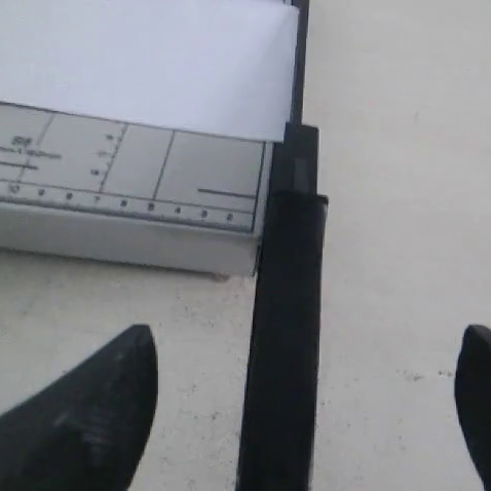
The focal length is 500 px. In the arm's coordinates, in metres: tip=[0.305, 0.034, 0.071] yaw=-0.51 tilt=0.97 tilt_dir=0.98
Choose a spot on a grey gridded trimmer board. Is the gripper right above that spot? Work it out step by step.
Grey gridded trimmer board: at (80, 185)
Where the gripper would land: (301, 380)
Offset right in the picture ~ -0.084 m
Offset up in the picture ~ 0.083 m
Picture right, in the arm's axes = (cos(yaw), sin(yaw)) = (cos(-0.51), sin(-0.51)) = (0.873, -0.488)
Picture up, in the arm's axes = (-sin(yaw), cos(yaw)) = (0.488, 0.873)
Move = offset right * picture right + offset up * picture up = -0.084 * (0.873, -0.488) + 0.083 * (0.488, 0.873) = (-0.033, 0.113) m
Target = tip + move = (0.305, 0.034) + (-0.033, 0.113) = (0.272, 0.147) m
Distance to move = sqrt((-0.033)**2 + 0.113**2) = 0.118 m
Lined up (within 0.02 m)? 0.118 >= 0.02, so no
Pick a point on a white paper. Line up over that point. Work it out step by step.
White paper: at (198, 66)
Where the gripper would land: (301, 380)
Offset right in the picture ~ -0.050 m
Offset up in the picture ~ 0.166 m
Picture right, in the arm's axes = (cos(yaw), sin(yaw)) = (cos(-0.51), sin(-0.51)) = (0.873, -0.488)
Picture up, in the arm's axes = (-sin(yaw), cos(yaw)) = (0.488, 0.873)
Move = offset right * picture right + offset up * picture up = -0.050 * (0.873, -0.488) + 0.166 * (0.488, 0.873) = (0.037, 0.169) m
Target = tip + move = (0.305, 0.034) + (0.037, 0.169) = (0.342, 0.203) m
Distance to move = sqrt(0.037**2 + 0.169**2) = 0.173 m
Lined up already (within 0.02 m)? 0.173 >= 0.02, so no
